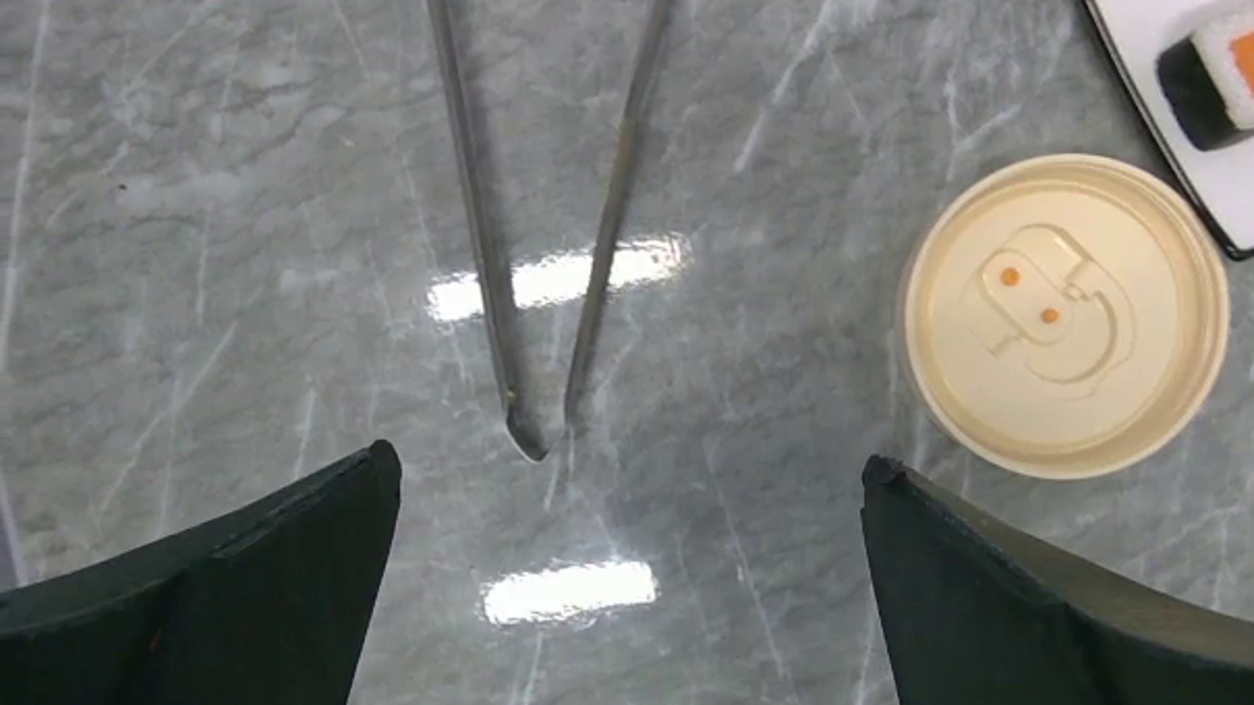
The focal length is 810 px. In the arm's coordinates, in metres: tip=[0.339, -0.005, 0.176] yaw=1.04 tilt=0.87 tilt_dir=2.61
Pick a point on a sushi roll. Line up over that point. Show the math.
Sushi roll: pixel (1250, 67)
Spot straight below the gripper: (652, 414)
Offset right in the picture ≈ 0.199 m
Offset up in the picture ≈ 0.119 m
Picture right, in the arm's axes = (cos(yaw), sin(yaw)) = (cos(1.04), sin(1.04)) = (0.506, 0.862)
Picture up, in the arm's axes = (-sin(yaw), cos(yaw)) = (-0.862, 0.506)
Move = offset right × picture right + offset up × picture up = 0.199 × (0.506, 0.862) + 0.119 × (-0.862, 0.506) = (-0.002, 0.232) m
New position = tip + move = (0.339, -0.005) + (-0.002, 0.232) = (0.337, 0.227) m
Distance to move = √((-0.002)² + 0.232²) = 0.232 m
Lined up already (within 0.02 m)? 0.232 ≥ 0.02, so no
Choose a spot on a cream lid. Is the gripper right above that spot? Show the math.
Cream lid: pixel (1066, 301)
Spot straight below the gripper: (652, 414)
Offset right in the picture ≈ 0.155 m
Offset up in the picture ≈ 0.044 m
Picture right, in the arm's axes = (cos(yaw), sin(yaw)) = (cos(1.04), sin(1.04)) = (0.506, 0.862)
Picture up, in the arm's axes = (-sin(yaw), cos(yaw)) = (-0.862, 0.506)
Move = offset right × picture right + offset up × picture up = 0.155 × (0.506, 0.862) + 0.044 × (-0.862, 0.506) = (0.041, 0.156) m
New position = tip + move = (0.339, -0.005) + (0.041, 0.156) = (0.380, 0.151) m
Distance to move = √(0.041² + 0.156²) = 0.161 m
Lined up (within 0.02 m)? 0.161 ≥ 0.02, so no
